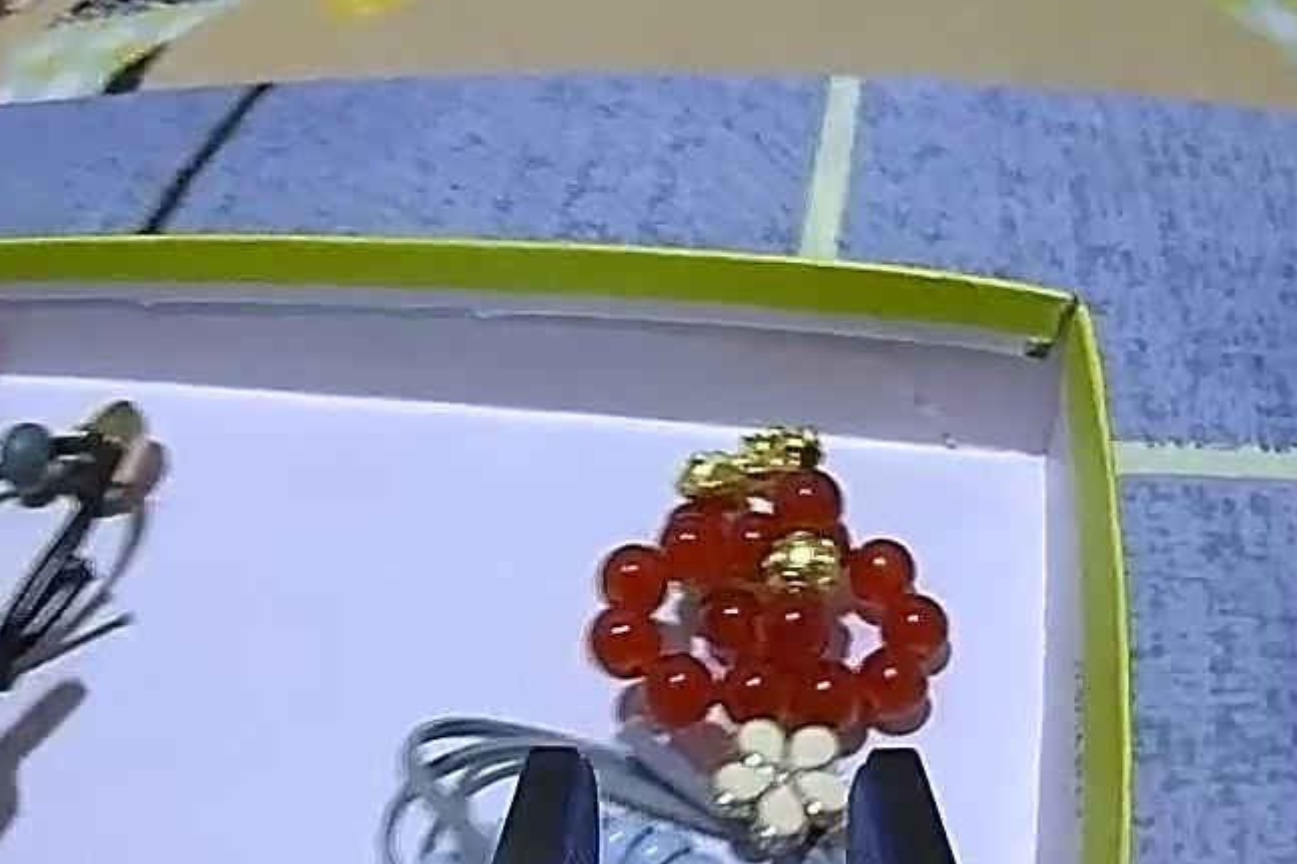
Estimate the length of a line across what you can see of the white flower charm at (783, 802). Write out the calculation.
Real size ≈ 1.6 cm
Edges: (769, 723), (791, 847)
Size in pixels = √((791 − 769)² + (847 − 723)²) = 126 px
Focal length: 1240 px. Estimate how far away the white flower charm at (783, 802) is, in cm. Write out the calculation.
Distance from the camera = focal length × real size / size in pixels = 1240 × 1.6 / 126 = 15.7 cm
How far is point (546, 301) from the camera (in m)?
0.20
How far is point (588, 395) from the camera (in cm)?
20.8
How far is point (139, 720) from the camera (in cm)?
17.3
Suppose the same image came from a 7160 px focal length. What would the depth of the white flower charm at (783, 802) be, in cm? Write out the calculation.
Distance from the camera = focal length × real size / size in pixels = 7160 × 1.6 / 126 = 90.9 cm
